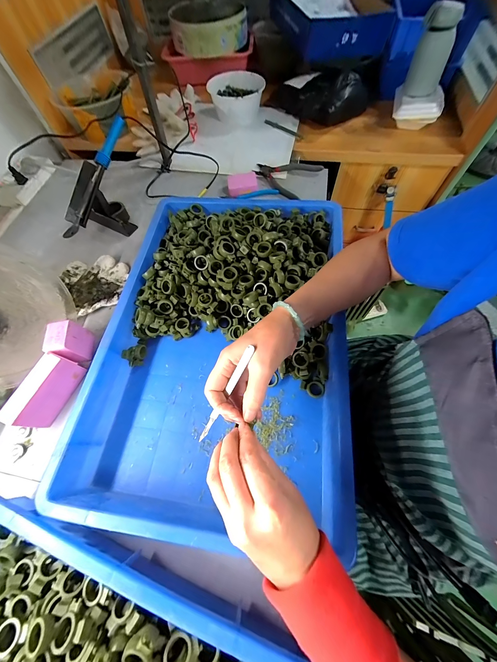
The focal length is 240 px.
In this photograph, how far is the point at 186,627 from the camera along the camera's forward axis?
0.762ft

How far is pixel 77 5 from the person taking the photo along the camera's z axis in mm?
796

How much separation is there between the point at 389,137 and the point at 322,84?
283 mm

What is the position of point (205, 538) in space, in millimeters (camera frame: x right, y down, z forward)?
(-47, 228, 264)

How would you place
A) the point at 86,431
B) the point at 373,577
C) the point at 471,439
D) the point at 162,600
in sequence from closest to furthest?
the point at 471,439, the point at 162,600, the point at 86,431, the point at 373,577

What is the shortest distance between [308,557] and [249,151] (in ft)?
2.94

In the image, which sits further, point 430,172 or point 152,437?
point 430,172

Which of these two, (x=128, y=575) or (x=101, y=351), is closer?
(x=128, y=575)

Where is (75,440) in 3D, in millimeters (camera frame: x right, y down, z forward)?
(-235, 149, 327)

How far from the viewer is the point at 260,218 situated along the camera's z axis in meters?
0.46

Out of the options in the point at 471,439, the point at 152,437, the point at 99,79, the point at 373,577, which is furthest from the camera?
the point at 99,79

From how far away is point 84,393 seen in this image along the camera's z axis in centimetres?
34.9

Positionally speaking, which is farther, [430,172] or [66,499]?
[430,172]

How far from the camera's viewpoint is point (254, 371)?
25.4 cm

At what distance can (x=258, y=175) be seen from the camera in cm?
65.5

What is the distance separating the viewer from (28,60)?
0.66 metres

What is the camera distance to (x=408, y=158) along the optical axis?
66.6 cm

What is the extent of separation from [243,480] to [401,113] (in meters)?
0.96

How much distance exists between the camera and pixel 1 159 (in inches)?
28.57

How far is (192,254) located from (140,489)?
1.229 feet

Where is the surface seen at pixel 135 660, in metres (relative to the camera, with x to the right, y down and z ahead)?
(-0.106, 0.310, 0.226)

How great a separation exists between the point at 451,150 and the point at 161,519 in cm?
100.9

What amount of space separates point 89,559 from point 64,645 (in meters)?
0.06
